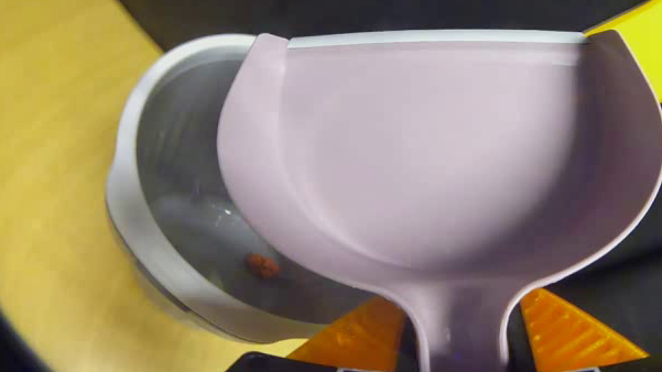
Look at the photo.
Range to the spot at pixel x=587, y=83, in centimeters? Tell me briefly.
Relative to the camera, the spot at pixel x=587, y=83 sits at a depth of 13.8 cm.

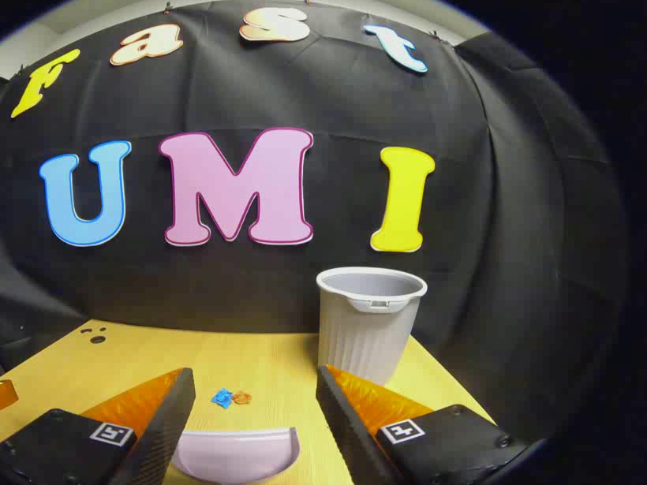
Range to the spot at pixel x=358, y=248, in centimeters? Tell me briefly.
Relative to the camera, the spot at pixel x=358, y=248 sits at a depth of 68.5 cm.

